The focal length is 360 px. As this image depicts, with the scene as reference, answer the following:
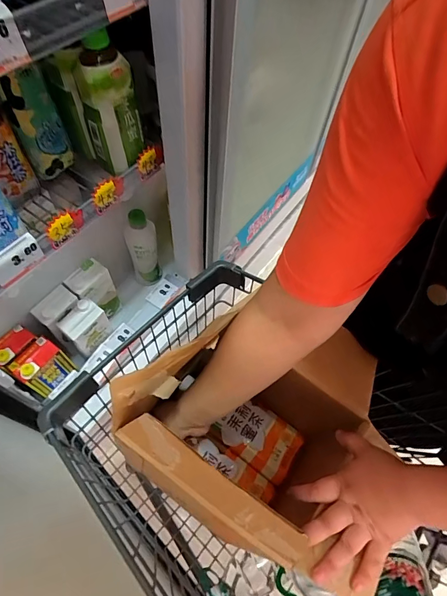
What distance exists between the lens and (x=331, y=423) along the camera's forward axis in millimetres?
565

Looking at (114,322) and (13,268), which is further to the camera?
(114,322)

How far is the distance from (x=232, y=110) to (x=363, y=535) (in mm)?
591

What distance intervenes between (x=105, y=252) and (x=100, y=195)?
0.349 meters

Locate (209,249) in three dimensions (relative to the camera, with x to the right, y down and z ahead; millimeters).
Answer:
(-33, -113, 850)

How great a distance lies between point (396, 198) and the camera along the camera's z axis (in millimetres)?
227

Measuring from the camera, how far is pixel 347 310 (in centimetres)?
33.0

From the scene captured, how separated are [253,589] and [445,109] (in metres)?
0.625

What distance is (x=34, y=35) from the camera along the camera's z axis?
15.67 inches

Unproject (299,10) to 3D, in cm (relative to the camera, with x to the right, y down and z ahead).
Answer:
(13.3, -50.5, 63.5)

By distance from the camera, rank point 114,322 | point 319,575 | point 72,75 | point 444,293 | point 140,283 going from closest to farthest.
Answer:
1. point 444,293
2. point 319,575
3. point 72,75
4. point 114,322
5. point 140,283

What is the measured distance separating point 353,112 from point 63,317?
2.391 ft

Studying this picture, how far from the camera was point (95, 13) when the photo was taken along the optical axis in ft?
1.309

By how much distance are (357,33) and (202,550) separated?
110.3 centimetres

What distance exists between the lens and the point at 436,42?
173 mm

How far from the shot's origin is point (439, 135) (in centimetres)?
18.9

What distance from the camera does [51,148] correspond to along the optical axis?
2.029 ft

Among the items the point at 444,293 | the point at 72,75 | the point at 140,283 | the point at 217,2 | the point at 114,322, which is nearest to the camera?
the point at 444,293

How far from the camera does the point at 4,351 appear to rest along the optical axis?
72.2 cm

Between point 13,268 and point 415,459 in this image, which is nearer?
point 13,268

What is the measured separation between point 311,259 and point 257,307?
0.089m

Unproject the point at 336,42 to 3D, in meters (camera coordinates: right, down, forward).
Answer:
(0.252, -0.571, 0.809)

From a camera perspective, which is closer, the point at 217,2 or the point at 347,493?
the point at 347,493
